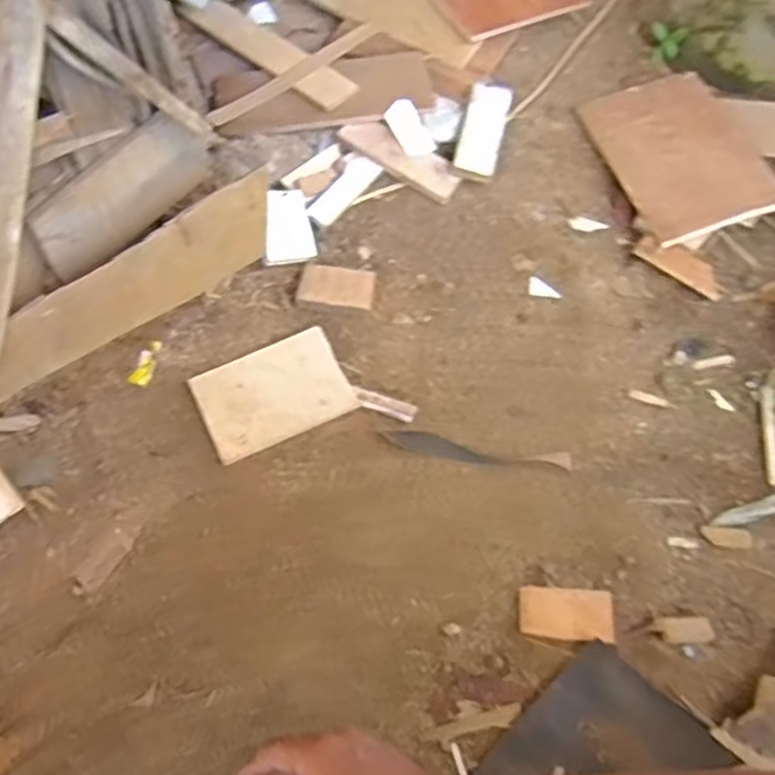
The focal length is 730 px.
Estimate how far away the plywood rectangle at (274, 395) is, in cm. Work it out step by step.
Edge pixels: (204, 423), (339, 365)
True span ≈ 18.1 cm
Apparent span = √((339 - 204)² + (423 - 365)²) = 147 px
Distance = focal length × true span / apparent span = 730 × 18.1 / 147 = 89.9 cm
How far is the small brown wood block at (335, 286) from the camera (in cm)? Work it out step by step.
Edge pixels: (298, 281), (374, 291)
True span ≈ 10.1 cm
Apparent span = √((374 - 298)² + (291 - 281)²) = 77 px
Distance = focal length × true span / apparent span = 730 × 10.1 / 77 = 95.8 cm
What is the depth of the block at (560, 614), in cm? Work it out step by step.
Edge pixels: (517, 611), (614, 618)
True span ≈ 10.0 cm
Apparent span = √((614 - 517)² + (618 - 611)²) = 97 px
Distance = focal length × true span / apparent span = 730 × 10.0 / 97 = 75.3 cm
